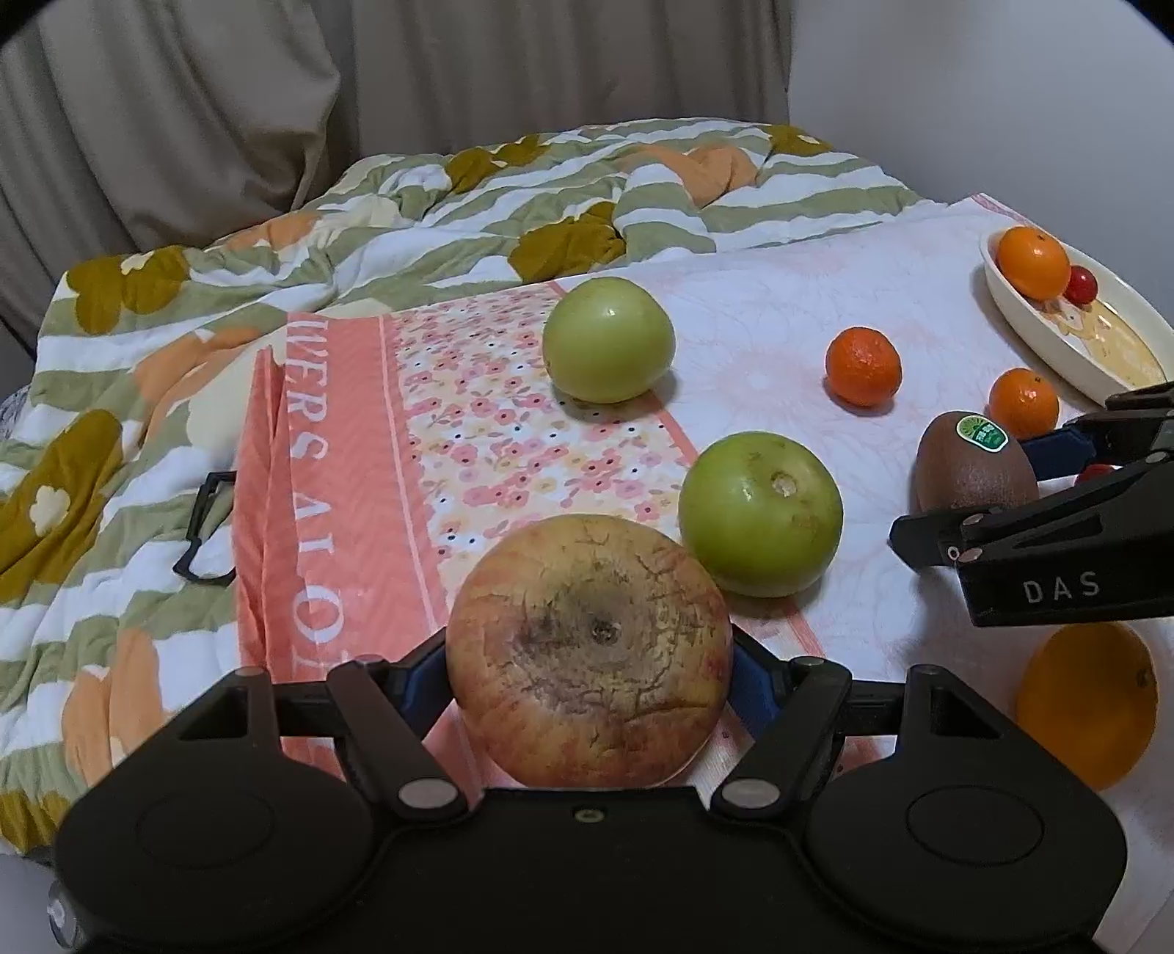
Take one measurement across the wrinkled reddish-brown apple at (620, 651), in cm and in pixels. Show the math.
True size: about 6.4 cm
Edges: (447, 651), (731, 651)
Size in pixels = 731 - 447 = 284 px
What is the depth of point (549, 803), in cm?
6.2
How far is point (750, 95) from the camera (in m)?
1.156
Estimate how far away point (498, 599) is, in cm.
11.6
